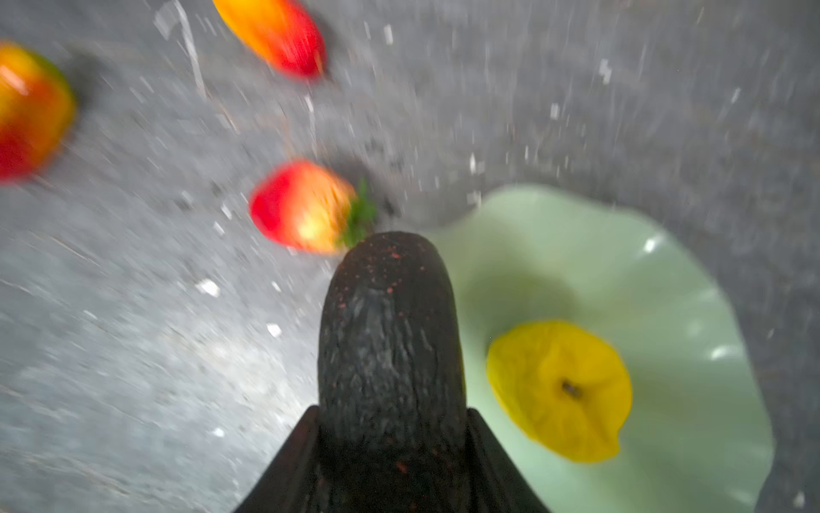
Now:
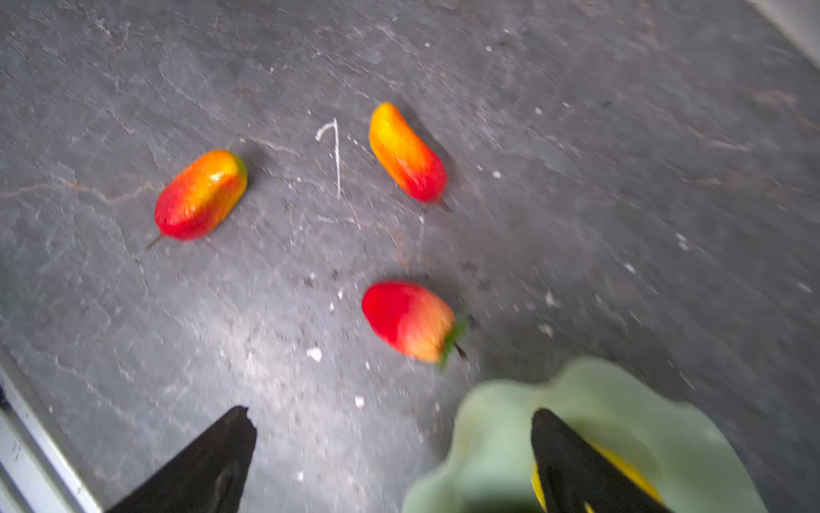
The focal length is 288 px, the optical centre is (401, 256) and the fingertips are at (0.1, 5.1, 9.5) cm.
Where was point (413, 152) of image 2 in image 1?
[270, 10]
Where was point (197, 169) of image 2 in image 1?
out of view
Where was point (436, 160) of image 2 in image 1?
[303, 17]
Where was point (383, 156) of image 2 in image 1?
[240, 28]
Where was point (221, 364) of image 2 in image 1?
[91, 327]
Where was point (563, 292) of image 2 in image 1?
[487, 154]
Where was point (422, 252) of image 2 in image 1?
[316, 140]
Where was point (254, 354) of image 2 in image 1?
[131, 305]
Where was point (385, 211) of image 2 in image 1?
[262, 101]
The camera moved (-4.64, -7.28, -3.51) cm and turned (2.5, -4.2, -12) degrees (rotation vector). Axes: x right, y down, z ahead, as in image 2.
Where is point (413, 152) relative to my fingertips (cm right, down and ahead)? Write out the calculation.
Match in image 1: (270, 10)
Lens distortion: small
With the camera's turn undone = (270, 10) rotated by (-2.5, 4.2, 12) degrees = (348, 18)
Parallax in y = 18 − 152 = -134 px
Pixels from centre = 18 − 256 = -238 px
Depth = (focal length × move down − pixels from centre × move ahead) ÷ parallax = (288 × (-7.28) − (-238) × (-3.51)) ÷ (-134) = (-2096.64 − 835.38) ÷ (-134) = -2932.02 ÷ (-134) = 21.9 cm
Right of the camera ≈ 0.9 cm
Down from the camera ≈ -7.4 cm
From the fingertips = (right, down, depth) − fingertips = (0.9, -7.4, 21.9) − (0.1, 5.1, 9.5) = (0.8, -12.5, 12.4) cm
Between the fingers? no
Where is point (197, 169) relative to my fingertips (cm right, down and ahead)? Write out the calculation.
Match in image 1: out of view, so can't triangulate
Estimated depth ≈ 21.5 cm
Right of the camera ≈ -15.2 cm
Down from the camera ≈ -6.1 cm
From the fingertips = (right, down, depth) − fingertips = (-15.2, -6.1, 21.5) − (0.1, 5.1, 9.5) = (-15.3, -11.2, 12.0) cm
Between the fingers? no
